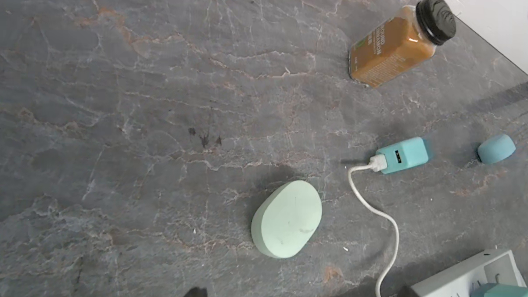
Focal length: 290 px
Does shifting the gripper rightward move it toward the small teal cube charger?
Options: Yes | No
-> Yes
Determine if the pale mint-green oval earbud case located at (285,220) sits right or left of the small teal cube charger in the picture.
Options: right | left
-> left
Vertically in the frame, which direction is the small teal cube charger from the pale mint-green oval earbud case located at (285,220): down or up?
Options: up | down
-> up
